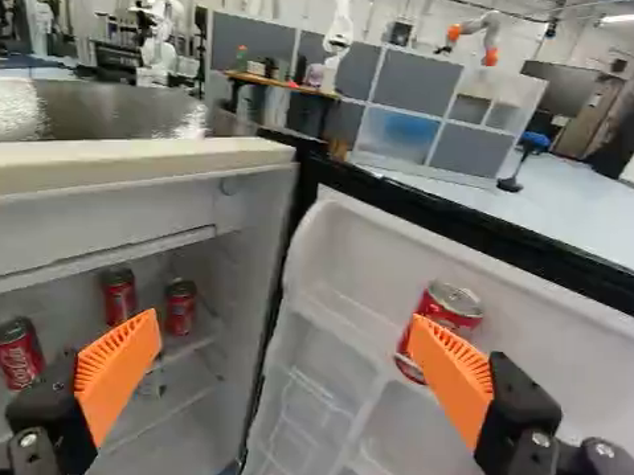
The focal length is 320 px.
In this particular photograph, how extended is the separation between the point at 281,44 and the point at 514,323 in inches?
134.08

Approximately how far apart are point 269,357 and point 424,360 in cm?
33.6

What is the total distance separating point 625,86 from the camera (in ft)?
23.082

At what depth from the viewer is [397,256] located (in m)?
0.374

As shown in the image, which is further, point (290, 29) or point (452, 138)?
point (452, 138)

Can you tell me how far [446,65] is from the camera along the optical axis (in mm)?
3455

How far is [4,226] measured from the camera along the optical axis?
0.273m

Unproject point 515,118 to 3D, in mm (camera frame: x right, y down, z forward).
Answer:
(2174, -1306, 3725)

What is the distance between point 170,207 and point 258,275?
186 millimetres

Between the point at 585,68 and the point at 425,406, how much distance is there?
31.464 feet

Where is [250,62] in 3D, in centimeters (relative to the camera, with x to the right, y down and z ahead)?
(-63.9, -166.6, 303.1)

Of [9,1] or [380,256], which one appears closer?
[380,256]

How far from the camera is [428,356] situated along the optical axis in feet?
0.540

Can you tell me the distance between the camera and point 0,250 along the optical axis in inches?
10.99

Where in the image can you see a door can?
(444, 322)

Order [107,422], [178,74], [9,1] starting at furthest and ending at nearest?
[9,1], [178,74], [107,422]

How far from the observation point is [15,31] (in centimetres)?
550.8

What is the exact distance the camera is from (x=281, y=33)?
3.038m
